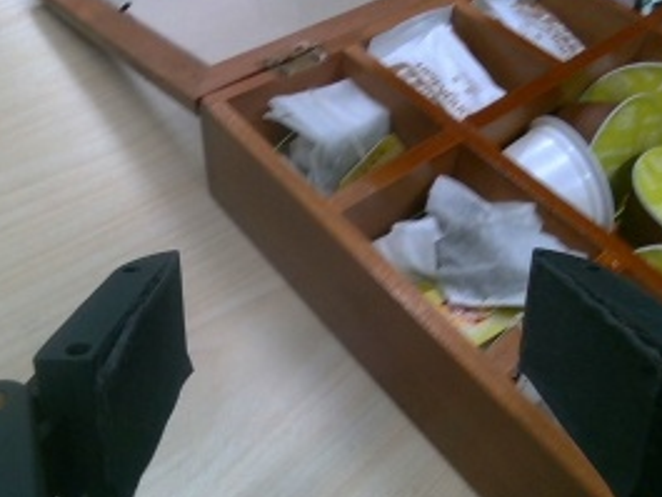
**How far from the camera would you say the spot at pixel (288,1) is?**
318 mm

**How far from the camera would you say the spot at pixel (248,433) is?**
172 mm

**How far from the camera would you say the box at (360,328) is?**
174 mm

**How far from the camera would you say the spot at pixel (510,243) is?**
161 mm

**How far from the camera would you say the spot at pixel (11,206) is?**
213 mm

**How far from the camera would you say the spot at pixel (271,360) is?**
188 mm

